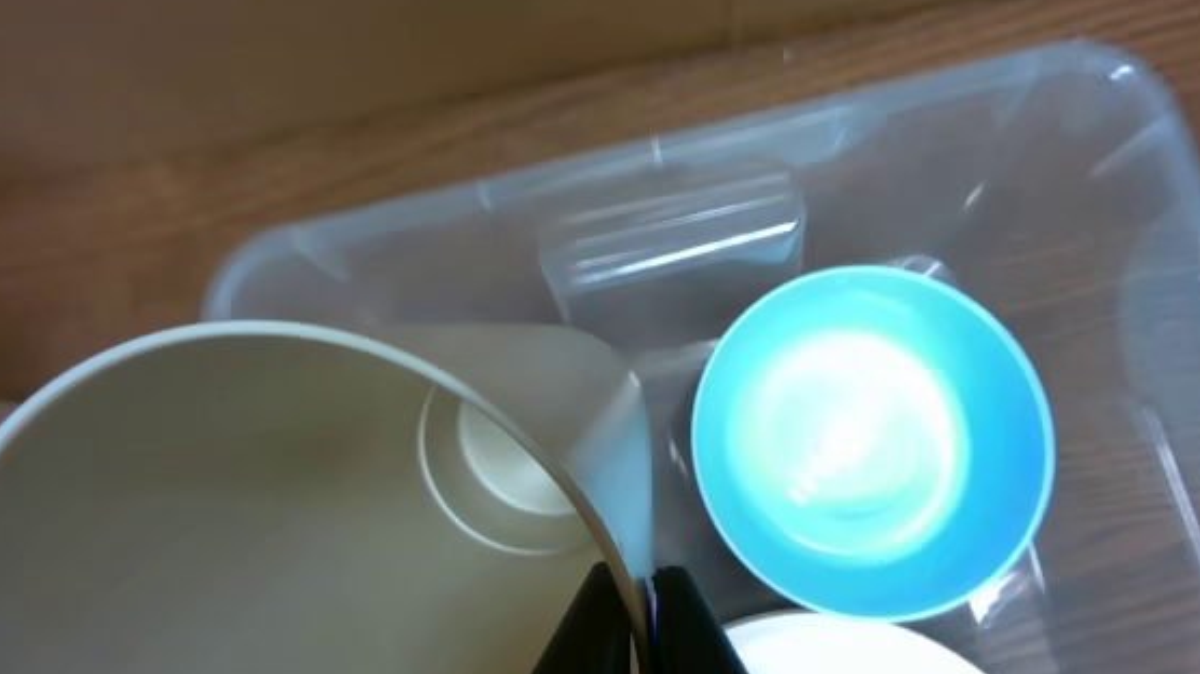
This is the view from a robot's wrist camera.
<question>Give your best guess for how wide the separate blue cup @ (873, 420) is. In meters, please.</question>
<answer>It measures about 0.120 m.</answer>
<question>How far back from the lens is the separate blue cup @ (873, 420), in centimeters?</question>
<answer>Maybe 27.8 cm.</answer>
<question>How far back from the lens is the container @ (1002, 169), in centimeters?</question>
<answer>The container @ (1002, 169) sits about 22.3 cm away.</answer>
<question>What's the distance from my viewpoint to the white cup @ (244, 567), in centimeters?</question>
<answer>Depth: 13.1 cm.</answer>
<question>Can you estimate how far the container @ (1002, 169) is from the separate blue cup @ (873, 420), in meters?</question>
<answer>About 0.105 m, straight-line.</answer>
